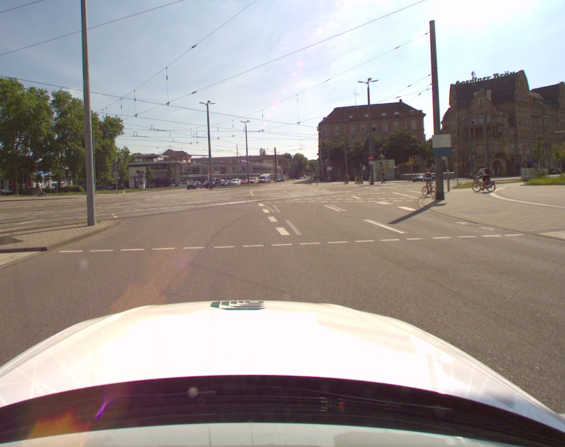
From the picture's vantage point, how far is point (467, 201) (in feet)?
60.8

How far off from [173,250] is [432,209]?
13.0 m

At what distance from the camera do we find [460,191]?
1083 inches

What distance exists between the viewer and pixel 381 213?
48.1ft

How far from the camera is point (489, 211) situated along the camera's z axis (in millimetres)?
14491

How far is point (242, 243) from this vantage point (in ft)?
27.0

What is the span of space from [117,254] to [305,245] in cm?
425

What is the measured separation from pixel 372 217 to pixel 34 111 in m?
56.5

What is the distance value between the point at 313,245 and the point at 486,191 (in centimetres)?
2198

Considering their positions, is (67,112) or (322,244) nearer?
(322,244)

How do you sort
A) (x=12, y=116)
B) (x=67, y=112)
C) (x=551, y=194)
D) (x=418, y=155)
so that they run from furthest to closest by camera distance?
(x=418, y=155) → (x=67, y=112) → (x=12, y=116) → (x=551, y=194)

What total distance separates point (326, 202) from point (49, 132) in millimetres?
57117

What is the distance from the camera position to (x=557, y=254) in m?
7.43

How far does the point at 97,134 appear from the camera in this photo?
189 ft

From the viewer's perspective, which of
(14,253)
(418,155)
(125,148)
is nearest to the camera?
(14,253)

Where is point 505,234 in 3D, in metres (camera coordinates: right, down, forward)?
(5.72, 0.19, 9.76)

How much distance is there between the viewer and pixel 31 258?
20.2 ft

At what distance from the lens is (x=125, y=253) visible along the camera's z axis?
688 cm

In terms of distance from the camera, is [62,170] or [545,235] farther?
[62,170]

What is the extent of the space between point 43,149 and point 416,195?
56245mm

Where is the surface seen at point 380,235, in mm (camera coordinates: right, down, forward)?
(2531, 257, 9457)

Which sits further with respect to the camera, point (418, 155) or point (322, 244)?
point (418, 155)

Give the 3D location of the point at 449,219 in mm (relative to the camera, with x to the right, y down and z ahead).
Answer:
(5899, -252, 13034)
